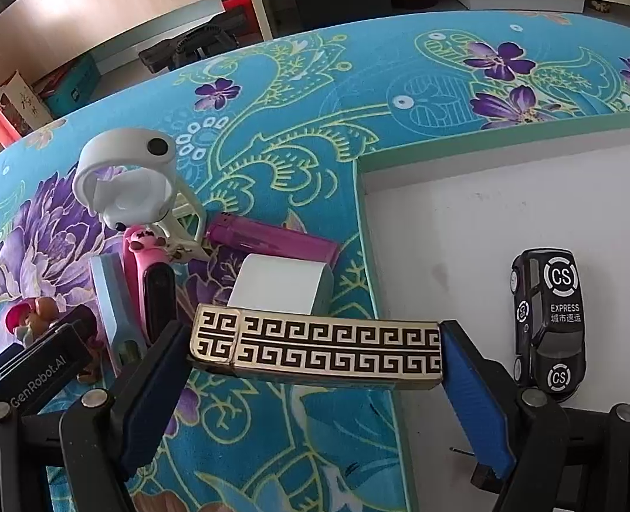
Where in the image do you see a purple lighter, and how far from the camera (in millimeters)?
(271, 240), 200 millimeters

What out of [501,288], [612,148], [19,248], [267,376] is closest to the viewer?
[267,376]

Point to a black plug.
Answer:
[485,475]

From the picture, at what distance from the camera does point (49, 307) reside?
0.182m

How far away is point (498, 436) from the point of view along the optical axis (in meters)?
0.065

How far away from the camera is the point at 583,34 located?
0.805ft

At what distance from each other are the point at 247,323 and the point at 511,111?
23.4 cm

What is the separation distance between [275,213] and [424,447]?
15.5 centimetres

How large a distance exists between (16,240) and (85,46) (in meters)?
1.350

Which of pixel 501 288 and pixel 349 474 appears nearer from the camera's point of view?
pixel 349 474

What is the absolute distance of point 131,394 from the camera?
0.073 meters

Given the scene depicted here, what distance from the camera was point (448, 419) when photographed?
14.1 cm

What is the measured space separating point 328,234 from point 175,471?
15.6 cm

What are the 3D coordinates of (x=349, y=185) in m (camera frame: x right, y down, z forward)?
(0.022, -0.043, 0.218)

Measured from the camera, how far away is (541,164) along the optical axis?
0.192 meters

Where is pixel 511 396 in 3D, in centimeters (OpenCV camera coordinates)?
(4.7, 3.5, 7.3)

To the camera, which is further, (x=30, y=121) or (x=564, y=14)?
(x=30, y=121)

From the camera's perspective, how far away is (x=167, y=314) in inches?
6.68

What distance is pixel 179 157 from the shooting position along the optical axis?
25.5 centimetres
